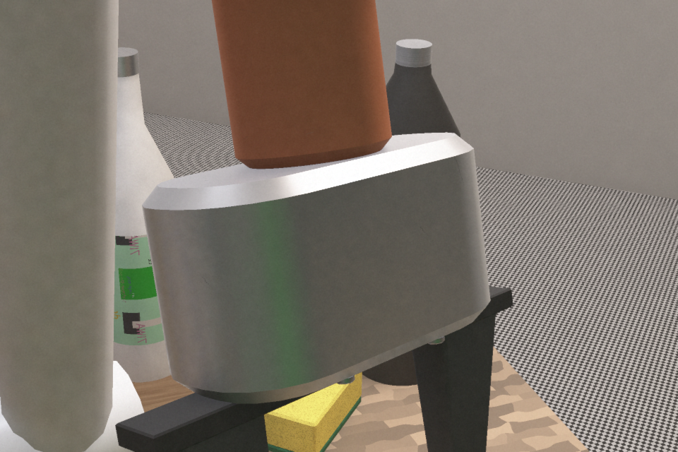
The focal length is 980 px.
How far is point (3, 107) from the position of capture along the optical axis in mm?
407

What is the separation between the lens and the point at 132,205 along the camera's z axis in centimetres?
83.0

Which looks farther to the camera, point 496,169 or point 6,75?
point 496,169

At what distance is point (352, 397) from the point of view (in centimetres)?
85.8

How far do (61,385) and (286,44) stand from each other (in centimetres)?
32.7

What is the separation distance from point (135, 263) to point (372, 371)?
9.43 inches

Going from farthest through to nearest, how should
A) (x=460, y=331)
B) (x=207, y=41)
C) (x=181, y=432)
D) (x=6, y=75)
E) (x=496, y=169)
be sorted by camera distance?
(x=207, y=41) > (x=496, y=169) > (x=6, y=75) > (x=460, y=331) > (x=181, y=432)

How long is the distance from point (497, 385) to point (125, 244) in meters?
0.363

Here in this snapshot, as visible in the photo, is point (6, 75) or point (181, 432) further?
point (6, 75)

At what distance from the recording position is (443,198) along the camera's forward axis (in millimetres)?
254

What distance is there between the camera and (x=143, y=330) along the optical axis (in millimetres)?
883

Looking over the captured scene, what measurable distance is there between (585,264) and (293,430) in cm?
197.0

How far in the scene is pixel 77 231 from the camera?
451mm

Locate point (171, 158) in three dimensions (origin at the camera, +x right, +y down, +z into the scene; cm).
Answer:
(-56.1, -22.7, 329.2)

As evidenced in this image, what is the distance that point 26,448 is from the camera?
0.531m

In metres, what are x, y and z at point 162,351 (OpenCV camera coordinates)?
(-0.163, 0.115, 0.900)

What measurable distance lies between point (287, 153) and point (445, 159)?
1.71 inches

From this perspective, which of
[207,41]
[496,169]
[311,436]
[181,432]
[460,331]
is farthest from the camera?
[207,41]

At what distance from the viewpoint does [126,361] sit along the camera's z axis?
897mm

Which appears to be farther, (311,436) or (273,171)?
(311,436)

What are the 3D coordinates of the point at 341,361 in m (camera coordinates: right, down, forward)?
(0.001, 0.032, 0.231)

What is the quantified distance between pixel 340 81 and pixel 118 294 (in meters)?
0.668

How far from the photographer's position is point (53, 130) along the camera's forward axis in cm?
41.3
